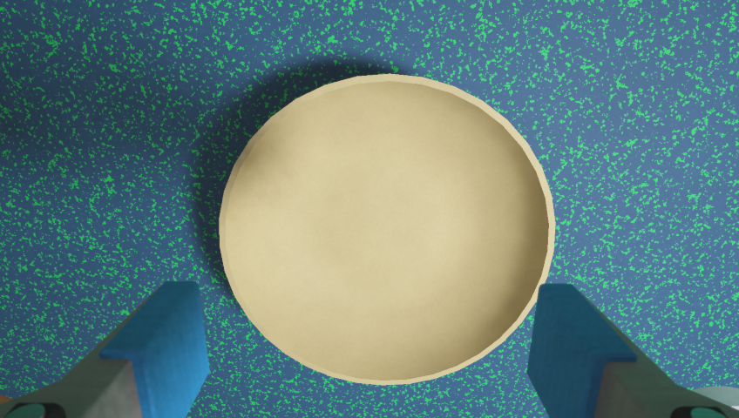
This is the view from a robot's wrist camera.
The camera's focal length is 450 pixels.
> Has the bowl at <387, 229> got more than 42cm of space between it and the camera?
nope
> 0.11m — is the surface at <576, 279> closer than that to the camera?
nope
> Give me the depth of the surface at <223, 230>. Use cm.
Close to 21.3cm.
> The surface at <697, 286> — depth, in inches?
Around 10.2in.
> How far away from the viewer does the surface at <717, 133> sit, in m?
It's about 0.230m away.
